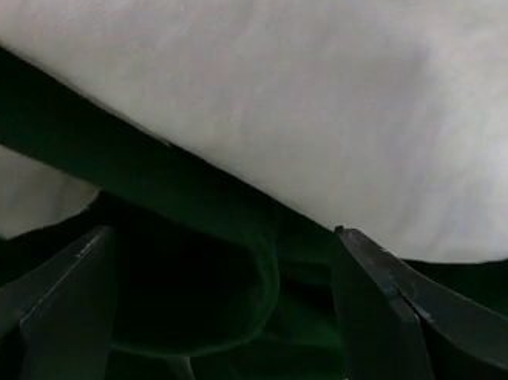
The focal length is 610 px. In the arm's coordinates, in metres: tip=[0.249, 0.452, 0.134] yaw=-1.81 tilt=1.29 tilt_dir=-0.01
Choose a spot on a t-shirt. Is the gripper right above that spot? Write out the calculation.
T-shirt: at (385, 82)
Where the gripper would land: (269, 253)
Gap right in the image ≈ 0.031 m
Gap up in the image ≈ 0.048 m
Image right, in the arm's axes = (cos(yaw), sin(yaw)) = (cos(-1.81), sin(-1.81)) = (-0.237, -0.972)
Image up, in the arm's axes = (-sin(yaw), cos(yaw)) = (0.972, -0.237)
Move = gap right · image right + gap up · image up = 0.031 · (-0.237, -0.972) + 0.048 · (0.972, -0.237) = (0.039, -0.042) m
Target = tip + move = (0.249, 0.452) + (0.039, -0.042) = (0.288, 0.410) m
Distance to move = √(0.039² + (-0.042)²) = 0.057 m
Lined up (within 0.02 m)? 0.057 ≥ 0.02, so no
